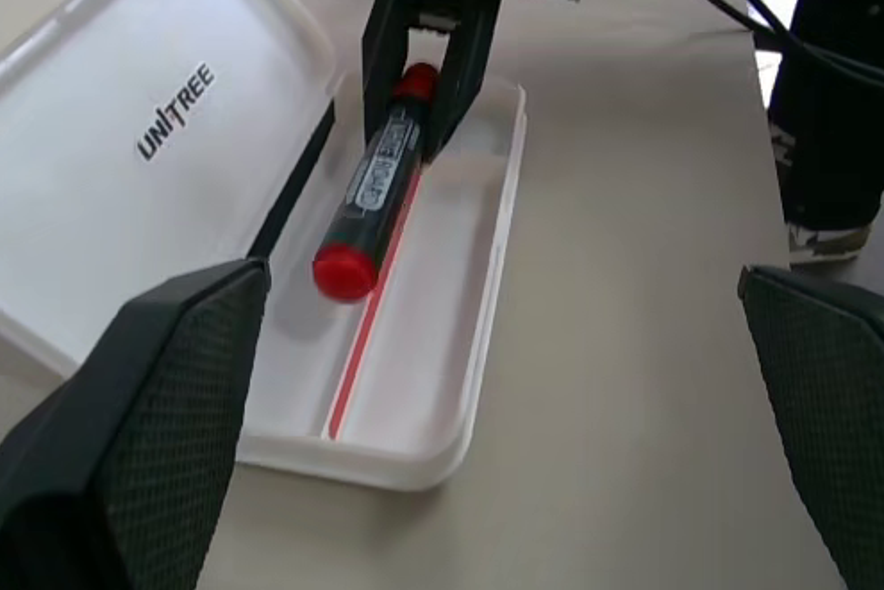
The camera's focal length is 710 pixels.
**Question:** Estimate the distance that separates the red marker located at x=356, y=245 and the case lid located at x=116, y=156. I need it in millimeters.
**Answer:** Around 84mm

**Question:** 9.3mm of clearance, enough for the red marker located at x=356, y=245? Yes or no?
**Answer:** No

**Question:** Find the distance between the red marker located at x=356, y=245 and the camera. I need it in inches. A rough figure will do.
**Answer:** Around 8in

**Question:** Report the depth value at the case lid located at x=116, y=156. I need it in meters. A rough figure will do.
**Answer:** Around 0.22m

